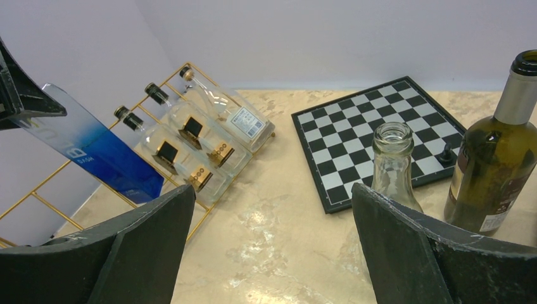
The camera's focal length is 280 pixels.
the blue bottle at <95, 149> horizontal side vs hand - left
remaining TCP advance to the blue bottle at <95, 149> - 23 cm
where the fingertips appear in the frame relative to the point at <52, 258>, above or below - above
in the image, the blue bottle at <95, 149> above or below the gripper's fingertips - above
